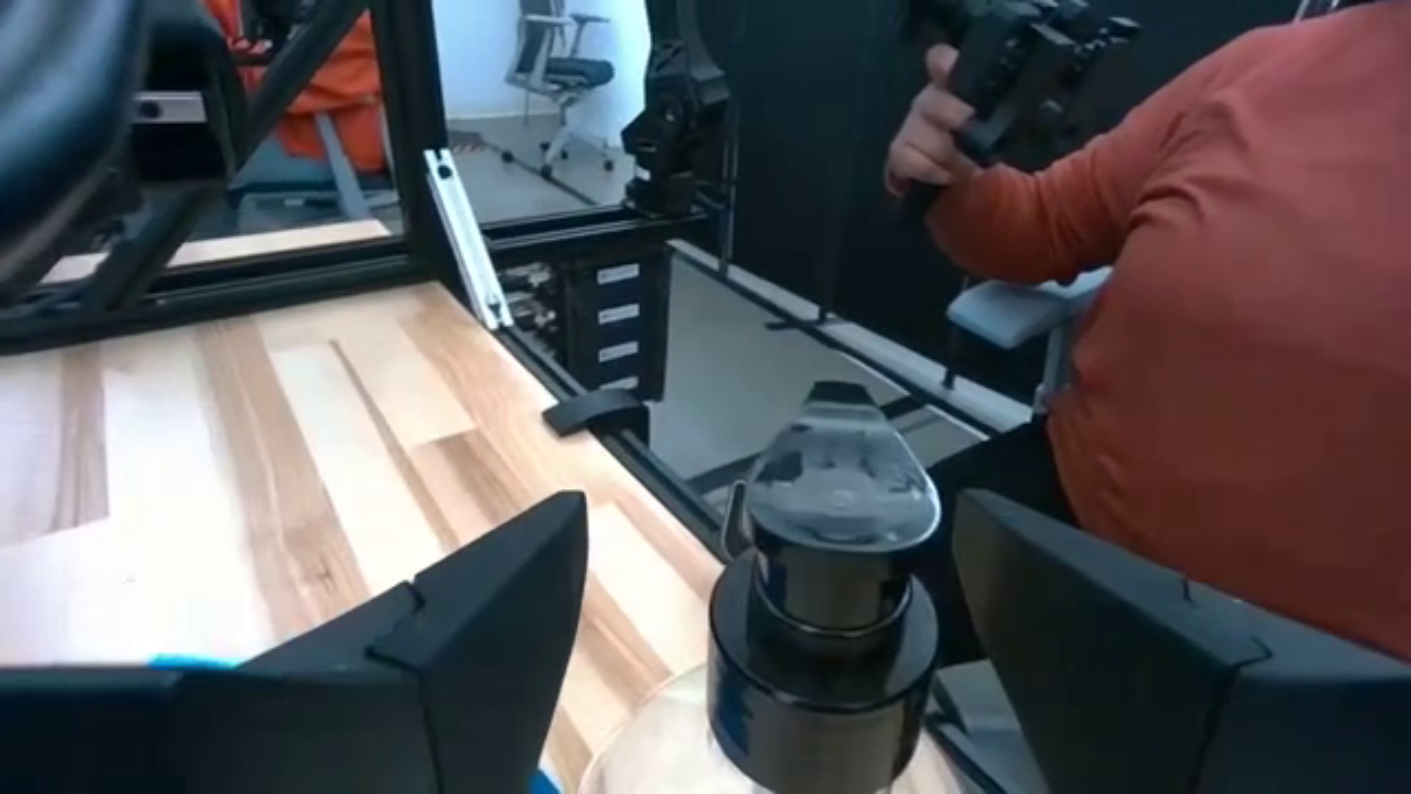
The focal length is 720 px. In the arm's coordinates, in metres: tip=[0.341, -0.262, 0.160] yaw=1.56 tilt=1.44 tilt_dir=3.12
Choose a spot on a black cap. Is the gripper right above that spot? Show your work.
Black cap: pixel (827, 561)
Going straight down, the gripper lands at: (776, 528)
Offset right in the picture ~ 0.002 m
Offset up in the picture ~ -0.029 m
Picture right, in the arm's axes = (cos(yaw), sin(yaw)) = (cos(1.56), sin(1.56)) = (0.011, 1.000)
Picture up, in the arm's axes = (-sin(yaw), cos(yaw)) = (-1.000, 0.011)
Move = offset right * picture right + offset up * picture up = 0.002 * (0.011, 1.000) + (-0.029) * (-1.000, 0.011) = (0.029, 0.002) m
New position = tip + move = (0.341, -0.262) + (0.029, 0.002) = (0.370, -0.260) m
Distance to move = sqrt(0.029**2 + 0.002**2) = 0.029 m
Lined up (within 0.02 m)? 0.029 >= 0.02, so no
